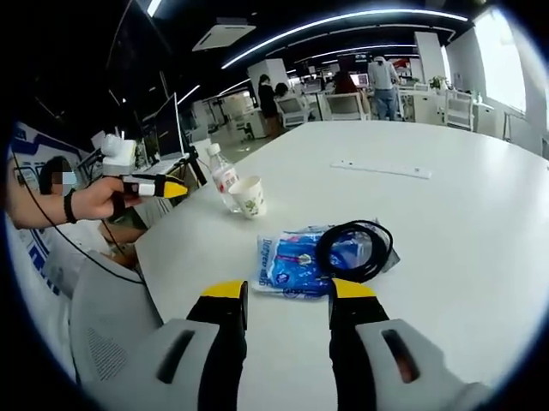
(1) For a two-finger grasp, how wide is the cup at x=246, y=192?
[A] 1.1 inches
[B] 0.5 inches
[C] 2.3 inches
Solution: C
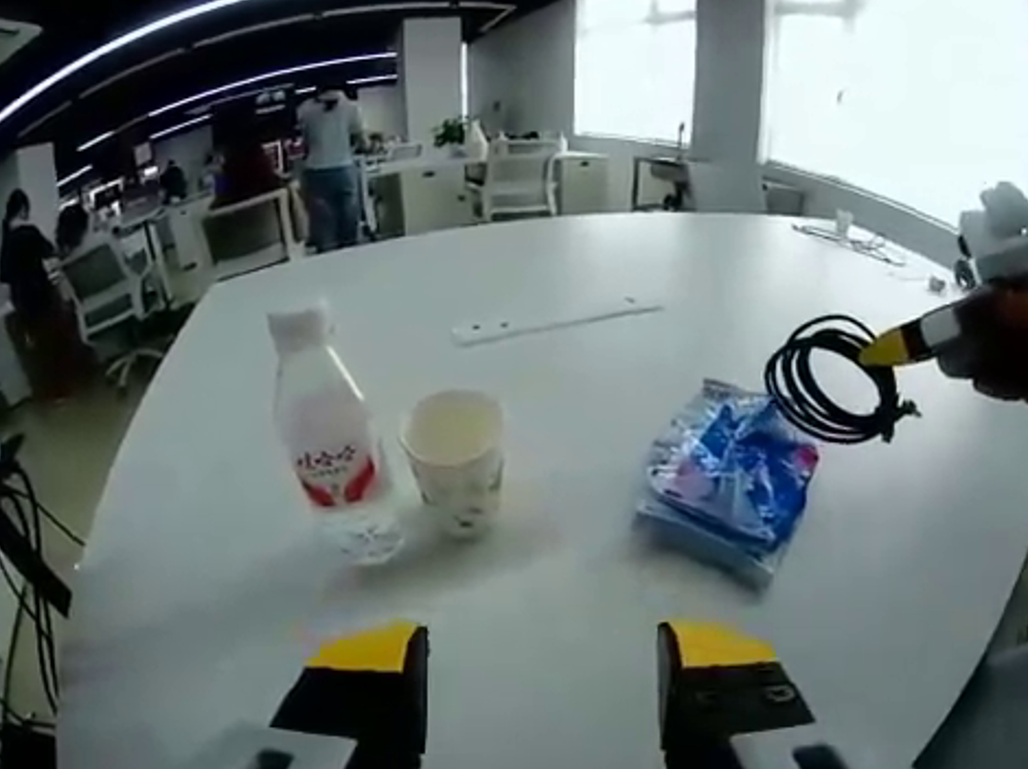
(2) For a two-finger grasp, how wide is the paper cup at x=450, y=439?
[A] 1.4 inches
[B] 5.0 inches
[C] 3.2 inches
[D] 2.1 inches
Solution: D
